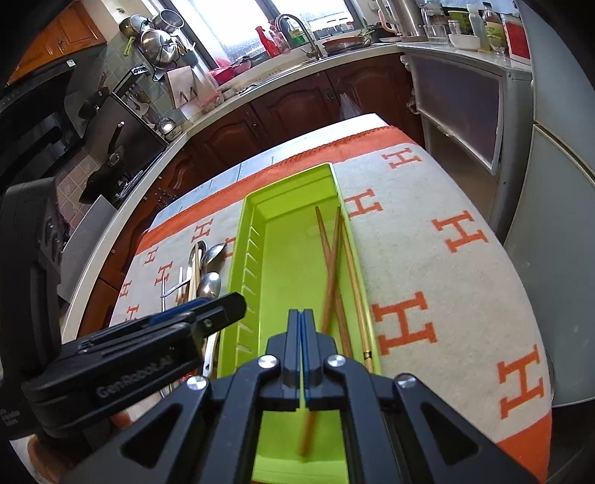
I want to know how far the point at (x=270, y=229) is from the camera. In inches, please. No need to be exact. Roughly 12 in.
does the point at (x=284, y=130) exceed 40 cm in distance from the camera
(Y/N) Y.
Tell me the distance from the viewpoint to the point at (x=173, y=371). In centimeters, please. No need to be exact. Roughly 7 cm.
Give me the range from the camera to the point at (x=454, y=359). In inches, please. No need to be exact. Roughly 5 in.
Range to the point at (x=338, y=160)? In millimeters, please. Roughly 334 mm.
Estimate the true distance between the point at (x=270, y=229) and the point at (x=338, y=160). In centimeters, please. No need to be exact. Roughly 16 cm.
